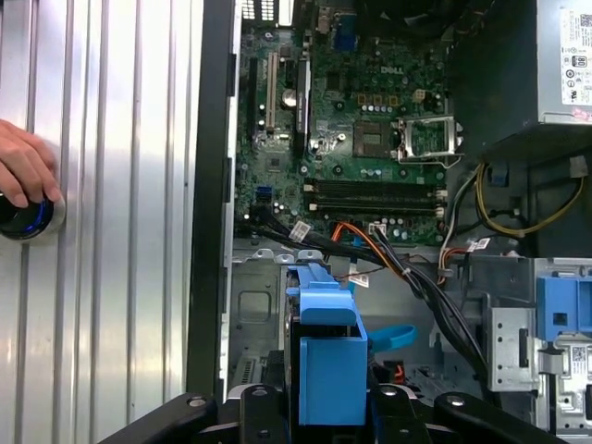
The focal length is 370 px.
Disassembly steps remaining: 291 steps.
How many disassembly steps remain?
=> 291 steps
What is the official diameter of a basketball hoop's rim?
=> The rim of a standard basketball hoop has an inner diameter of 18 inches, or about 46 centimetres.
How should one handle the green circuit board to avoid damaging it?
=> It should be held by its edges after one has discharged any static electricity.
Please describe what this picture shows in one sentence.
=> The picture shows the open interior of a desktop computer, with a green circuit board and bundled cables, beside a ridged metallic surface on which a person's hand rests.
Could you estimate how far the point at pixel (23,221) is from the camera?
=> 37.2cm.
Say the depth of the blue bracket at pixel (328,365).
=> 11.0cm.
Roughly how far is the point at pixel (23,221) from the blue bracket at pixel (328,365) in the actual scene?
=> 39.2cm.
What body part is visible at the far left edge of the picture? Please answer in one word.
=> Hand
